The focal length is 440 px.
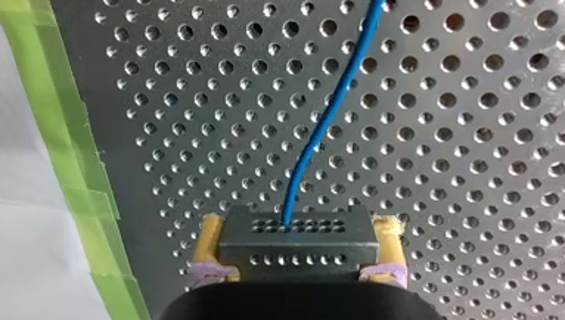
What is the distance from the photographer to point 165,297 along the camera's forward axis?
383mm

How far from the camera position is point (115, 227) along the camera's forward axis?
350mm

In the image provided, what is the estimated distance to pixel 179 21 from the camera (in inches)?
9.68

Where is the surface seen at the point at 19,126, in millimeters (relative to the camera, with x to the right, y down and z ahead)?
(-184, -24, 319)

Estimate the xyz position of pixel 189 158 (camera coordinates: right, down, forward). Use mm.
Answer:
(-62, -1, 297)

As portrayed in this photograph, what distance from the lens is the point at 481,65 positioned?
0.720 ft

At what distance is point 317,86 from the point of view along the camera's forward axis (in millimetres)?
247

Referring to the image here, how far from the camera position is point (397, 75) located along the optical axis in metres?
0.232

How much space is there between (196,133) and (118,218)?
0.112 m

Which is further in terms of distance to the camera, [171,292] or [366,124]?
[171,292]

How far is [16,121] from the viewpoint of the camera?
0.317 metres

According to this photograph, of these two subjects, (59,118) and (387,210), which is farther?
(59,118)

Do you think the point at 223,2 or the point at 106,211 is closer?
the point at 223,2

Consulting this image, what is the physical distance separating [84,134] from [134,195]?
54 mm

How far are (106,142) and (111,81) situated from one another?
47mm

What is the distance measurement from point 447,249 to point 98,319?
33.0 centimetres

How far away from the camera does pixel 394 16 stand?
0.713 ft
